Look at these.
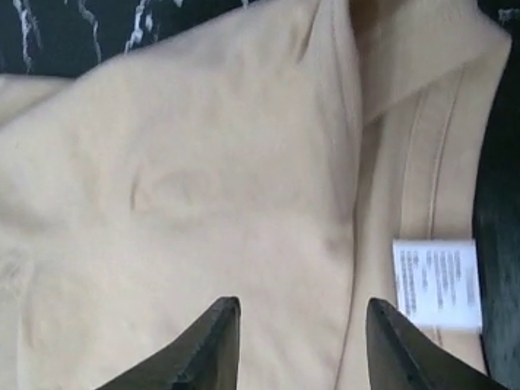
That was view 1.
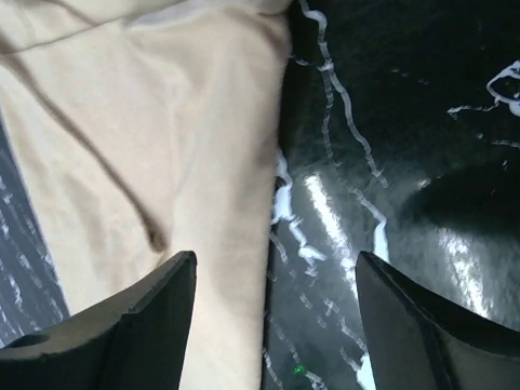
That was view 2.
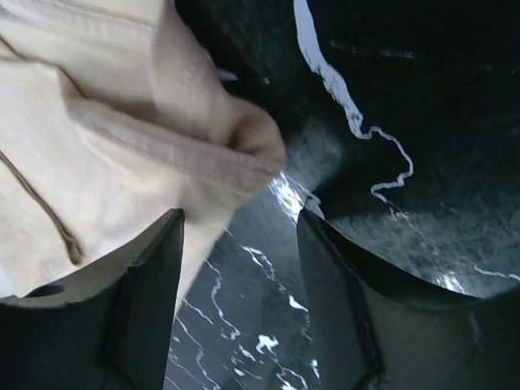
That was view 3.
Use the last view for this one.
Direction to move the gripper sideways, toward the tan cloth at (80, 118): left.
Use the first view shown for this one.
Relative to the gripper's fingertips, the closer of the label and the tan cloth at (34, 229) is the label.
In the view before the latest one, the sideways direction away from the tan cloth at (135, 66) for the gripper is right.
